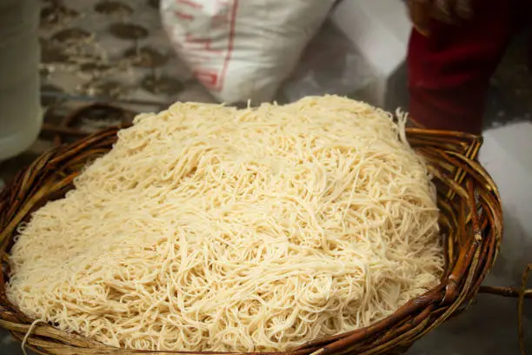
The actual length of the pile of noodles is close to 47.0 centimeters.
